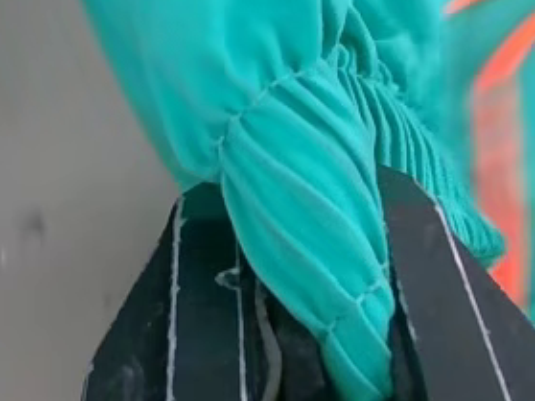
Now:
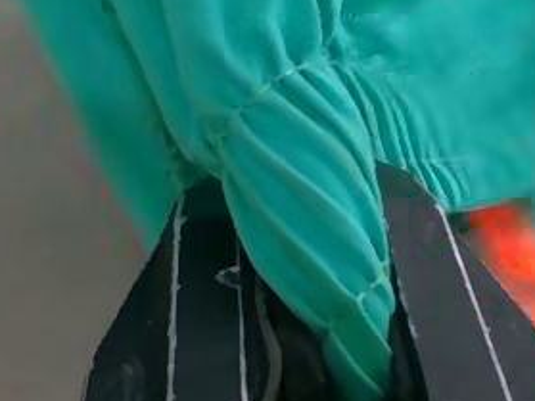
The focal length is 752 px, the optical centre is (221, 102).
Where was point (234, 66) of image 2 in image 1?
moved
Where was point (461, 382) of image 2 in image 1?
on the gripper
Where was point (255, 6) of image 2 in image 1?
moved
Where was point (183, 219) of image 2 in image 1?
on the gripper
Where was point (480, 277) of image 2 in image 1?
on the gripper
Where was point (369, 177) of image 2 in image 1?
on the gripper
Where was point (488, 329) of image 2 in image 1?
on the gripper
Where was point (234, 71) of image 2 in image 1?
moved
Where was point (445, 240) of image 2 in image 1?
on the gripper
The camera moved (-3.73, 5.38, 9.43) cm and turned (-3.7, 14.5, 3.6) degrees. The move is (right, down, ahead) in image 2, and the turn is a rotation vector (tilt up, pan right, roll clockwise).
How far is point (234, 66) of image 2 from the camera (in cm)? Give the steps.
Same point in image 1: it moved, so can't triangulate
Depth by eye ~ 7.3 cm
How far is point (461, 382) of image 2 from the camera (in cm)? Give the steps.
Same point in image 1: it moves with the camera, so can't triangulate
Depth by eye ~ 5.8 cm
